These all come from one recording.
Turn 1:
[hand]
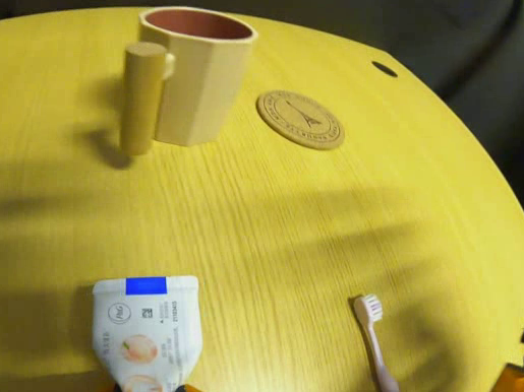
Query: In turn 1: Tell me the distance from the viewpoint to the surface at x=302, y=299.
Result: 19.9 centimetres
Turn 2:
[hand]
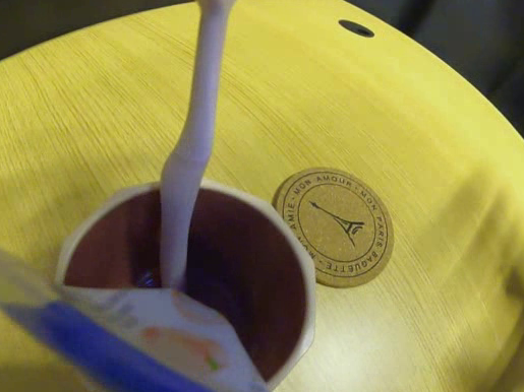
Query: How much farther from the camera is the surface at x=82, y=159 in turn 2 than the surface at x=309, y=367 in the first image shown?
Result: 3.1 centimetres
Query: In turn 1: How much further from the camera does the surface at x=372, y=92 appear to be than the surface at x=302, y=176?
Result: 18.8 centimetres
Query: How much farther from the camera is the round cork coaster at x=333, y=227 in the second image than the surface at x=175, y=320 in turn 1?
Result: 10.4 centimetres
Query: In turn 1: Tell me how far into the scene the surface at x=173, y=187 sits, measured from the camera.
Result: 21.6 centimetres
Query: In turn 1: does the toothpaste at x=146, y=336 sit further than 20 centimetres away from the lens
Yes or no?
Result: no
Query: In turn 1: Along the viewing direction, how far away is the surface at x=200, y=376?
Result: 14.6 centimetres
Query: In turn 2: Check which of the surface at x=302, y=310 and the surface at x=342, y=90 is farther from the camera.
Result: the surface at x=342, y=90
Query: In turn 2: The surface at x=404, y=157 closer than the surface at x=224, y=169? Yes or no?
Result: no
